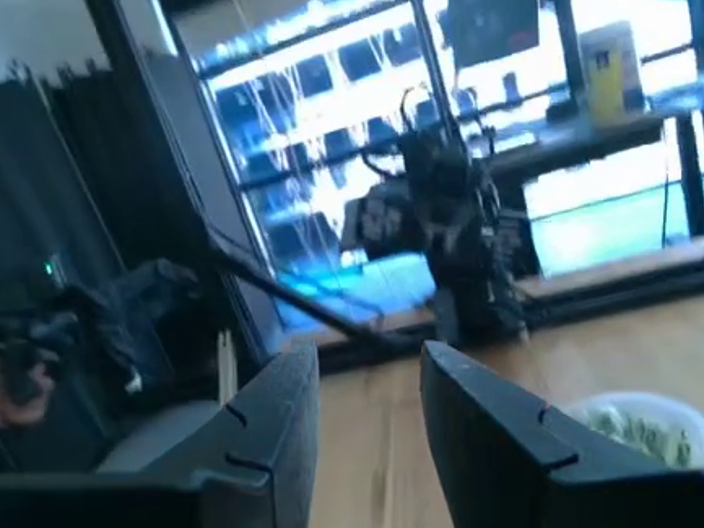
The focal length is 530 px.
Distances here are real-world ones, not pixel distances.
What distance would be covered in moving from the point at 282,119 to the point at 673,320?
2613mm

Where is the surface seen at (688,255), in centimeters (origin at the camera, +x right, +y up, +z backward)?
(47.7, 1.1, -77.6)

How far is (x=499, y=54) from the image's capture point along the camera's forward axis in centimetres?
131.8

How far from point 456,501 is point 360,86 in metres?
3.00

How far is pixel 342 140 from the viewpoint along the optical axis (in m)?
3.01

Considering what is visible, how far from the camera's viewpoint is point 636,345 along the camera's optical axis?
647 mm

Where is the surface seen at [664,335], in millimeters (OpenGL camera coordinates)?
(371, -86, -648)

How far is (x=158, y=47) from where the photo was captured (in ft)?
7.03

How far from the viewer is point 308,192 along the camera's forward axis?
310.8 centimetres

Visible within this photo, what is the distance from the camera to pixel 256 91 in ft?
9.67

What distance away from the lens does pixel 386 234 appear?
593mm

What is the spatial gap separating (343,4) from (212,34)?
2.350 feet

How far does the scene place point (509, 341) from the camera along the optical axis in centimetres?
73.7

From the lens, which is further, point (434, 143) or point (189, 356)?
point (189, 356)

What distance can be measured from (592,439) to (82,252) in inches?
46.57

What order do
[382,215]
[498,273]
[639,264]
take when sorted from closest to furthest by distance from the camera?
1. [382,215]
2. [498,273]
3. [639,264]

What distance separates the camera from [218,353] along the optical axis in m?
0.75

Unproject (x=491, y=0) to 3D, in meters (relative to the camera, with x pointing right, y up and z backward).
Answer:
(0.337, 0.639, -1.303)

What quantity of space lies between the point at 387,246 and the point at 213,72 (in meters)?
2.66

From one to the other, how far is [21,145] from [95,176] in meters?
0.18

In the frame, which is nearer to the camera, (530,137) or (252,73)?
(530,137)

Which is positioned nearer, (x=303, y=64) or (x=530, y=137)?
(x=530, y=137)

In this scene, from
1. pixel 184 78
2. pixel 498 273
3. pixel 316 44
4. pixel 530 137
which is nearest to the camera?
pixel 498 273
